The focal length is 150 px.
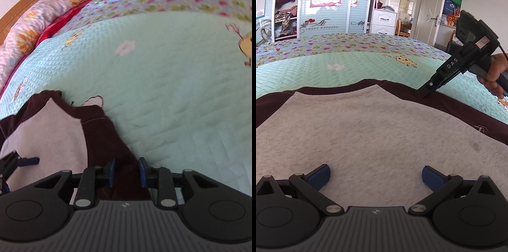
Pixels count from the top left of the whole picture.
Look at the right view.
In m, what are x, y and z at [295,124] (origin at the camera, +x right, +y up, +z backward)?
(-0.109, 0.003, -0.158)

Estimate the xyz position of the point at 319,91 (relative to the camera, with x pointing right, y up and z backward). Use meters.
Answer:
(-0.098, 0.055, -0.208)

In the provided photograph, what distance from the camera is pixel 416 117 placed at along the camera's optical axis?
0.201m

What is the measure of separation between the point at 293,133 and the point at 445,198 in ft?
0.541

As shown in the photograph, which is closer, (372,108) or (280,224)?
(280,224)

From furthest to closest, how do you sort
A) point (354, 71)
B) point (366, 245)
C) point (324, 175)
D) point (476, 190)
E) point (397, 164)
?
point (354, 71)
point (397, 164)
point (324, 175)
point (476, 190)
point (366, 245)

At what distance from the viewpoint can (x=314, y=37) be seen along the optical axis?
0.770m

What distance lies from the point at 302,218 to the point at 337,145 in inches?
4.15

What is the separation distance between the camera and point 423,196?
119 mm

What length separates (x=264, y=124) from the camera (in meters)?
0.146

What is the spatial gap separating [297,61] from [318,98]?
11.35 inches

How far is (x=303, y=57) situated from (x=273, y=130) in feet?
1.220

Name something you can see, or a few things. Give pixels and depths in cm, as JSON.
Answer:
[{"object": "grey-and-maroon sweatshirt", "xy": [370, 132], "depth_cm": 17.1}, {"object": "dark maroon sleeve", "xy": [446, 104], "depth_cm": 22.7}, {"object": "wardrobe", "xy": [314, 19], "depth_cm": 135.2}, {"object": "quilted bedspread", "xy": [358, 64], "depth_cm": 37.5}]

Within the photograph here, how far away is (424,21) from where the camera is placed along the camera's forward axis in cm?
211.6

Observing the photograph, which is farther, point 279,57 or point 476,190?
point 279,57

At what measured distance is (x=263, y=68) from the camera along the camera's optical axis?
0.321 meters

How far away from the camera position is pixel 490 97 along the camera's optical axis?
1.324 feet

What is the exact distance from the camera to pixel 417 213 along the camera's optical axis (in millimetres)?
54
